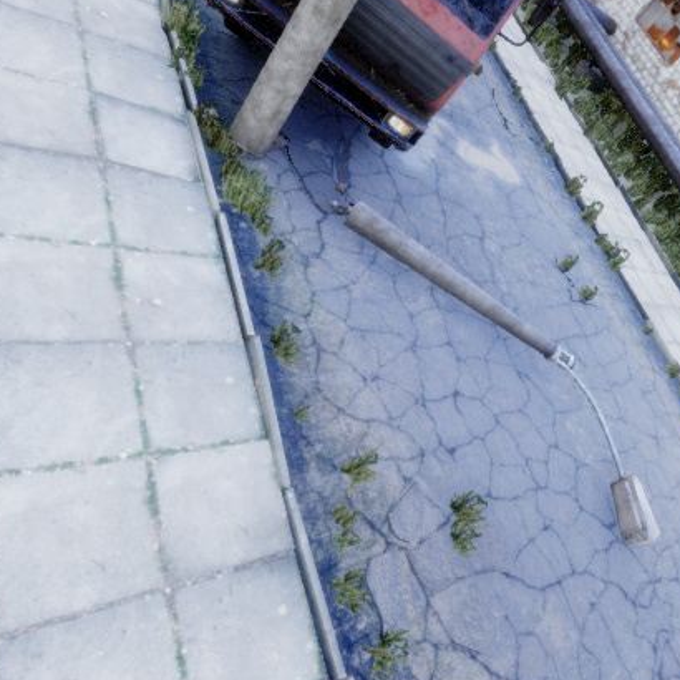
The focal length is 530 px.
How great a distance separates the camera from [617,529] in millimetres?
6634

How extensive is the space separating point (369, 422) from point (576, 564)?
3.12 m

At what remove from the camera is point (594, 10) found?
1963 centimetres

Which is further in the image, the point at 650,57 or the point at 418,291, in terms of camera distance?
the point at 650,57

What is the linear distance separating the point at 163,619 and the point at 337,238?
14.9ft

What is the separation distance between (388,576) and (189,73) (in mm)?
6052

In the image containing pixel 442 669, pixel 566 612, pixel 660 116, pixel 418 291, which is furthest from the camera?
pixel 660 116

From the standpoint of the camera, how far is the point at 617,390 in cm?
847

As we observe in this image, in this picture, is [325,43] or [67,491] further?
[325,43]

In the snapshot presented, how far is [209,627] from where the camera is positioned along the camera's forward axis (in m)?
3.91

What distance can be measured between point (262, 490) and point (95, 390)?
152cm

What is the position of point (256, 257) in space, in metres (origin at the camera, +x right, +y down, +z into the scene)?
(-0.86, -0.88, 5.96)

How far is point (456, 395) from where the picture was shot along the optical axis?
642 cm

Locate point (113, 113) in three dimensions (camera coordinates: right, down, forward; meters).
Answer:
(-2.28, -2.33, 5.94)

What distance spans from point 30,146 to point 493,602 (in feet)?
20.0

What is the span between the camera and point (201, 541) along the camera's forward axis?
417 cm

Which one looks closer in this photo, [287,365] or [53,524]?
[53,524]

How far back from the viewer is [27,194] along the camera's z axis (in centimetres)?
504

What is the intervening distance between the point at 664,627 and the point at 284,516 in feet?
17.3

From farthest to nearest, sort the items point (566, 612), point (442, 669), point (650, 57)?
point (650, 57) → point (566, 612) → point (442, 669)

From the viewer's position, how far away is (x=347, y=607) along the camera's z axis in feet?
14.5

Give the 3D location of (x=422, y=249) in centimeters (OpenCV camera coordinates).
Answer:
(114, -120, 703)

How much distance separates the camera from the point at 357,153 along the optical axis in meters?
8.05
